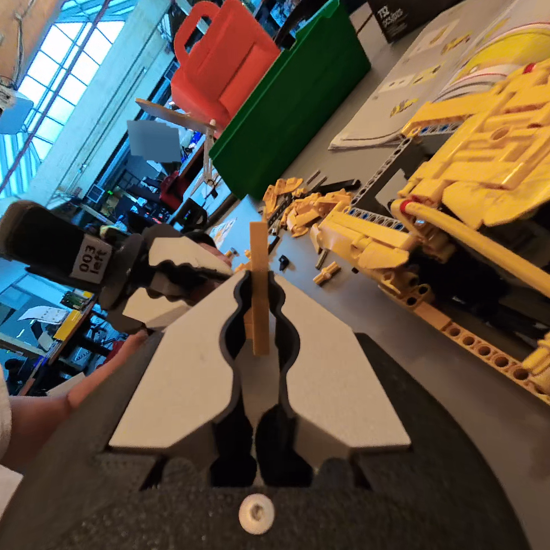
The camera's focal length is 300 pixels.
In this picture, how far from the camera is the point at [95, 365]? Reply in plain English. It's about 3845 millimeters away.
distance from camera to the flat yellow lego strip at pixel [259, 289]? Reply in plain English. Approximately 139 millimeters.
The point at [101, 359]: more than 7000 millimeters from the lens or not? (Y/N) N
Which of the point at [533, 69] and the point at [391, 60] is at the front, depth-wise? Reply in plain English. Closer: the point at [533, 69]
What depth would a depth sensor at the camera report for the point at [242, 251]? Reply in plain English. I'd estimate 470 millimeters.
Which one is deeper in the image, the point at [539, 33] or the point at [45, 463]? Reply in plain English. That would be the point at [539, 33].
